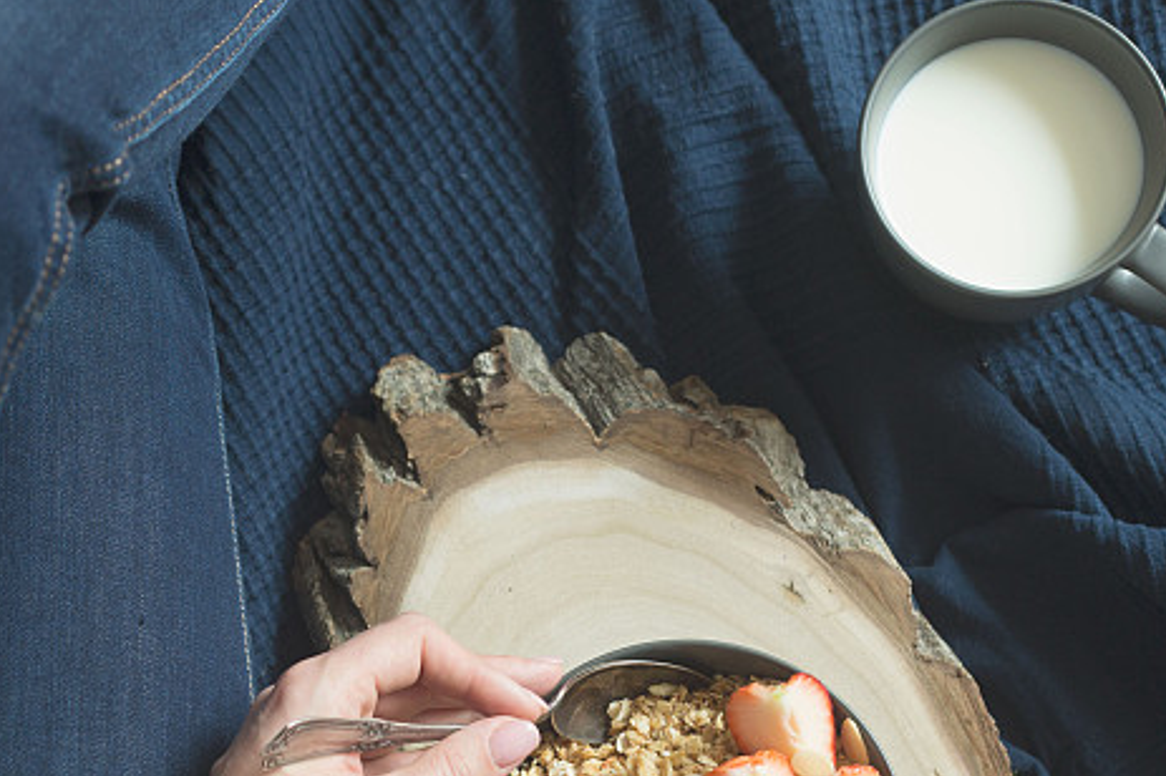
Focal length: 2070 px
Depth to the metal spoon, please. Measure in cm.
66.6 centimeters

real length of the metal spoon? Measure in cm.
14.5 centimeters

So how far is the gray bowl near x=701, y=661 from the metal spoon near x=562, y=714? Measure in cm.
4.7 centimeters

